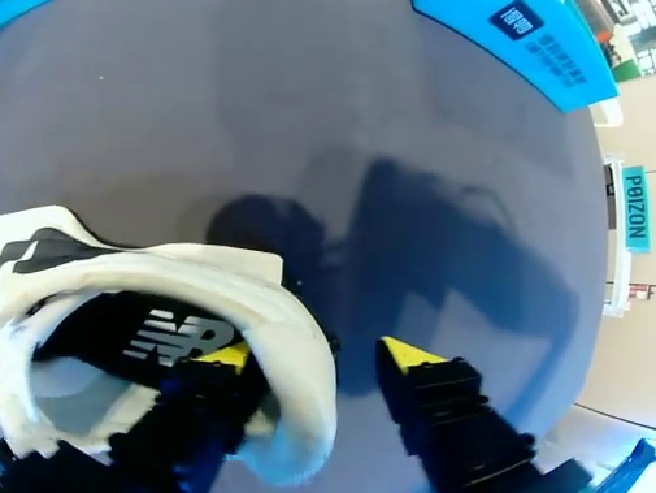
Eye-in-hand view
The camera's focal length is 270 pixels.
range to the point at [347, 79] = 18.2 centimetres
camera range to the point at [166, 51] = 13.7 centimetres
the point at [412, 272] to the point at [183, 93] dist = 21.2 centimetres
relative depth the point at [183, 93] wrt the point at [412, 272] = -5.7 centimetres
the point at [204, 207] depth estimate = 15.5 centimetres
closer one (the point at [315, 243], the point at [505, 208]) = The point at [315, 243]
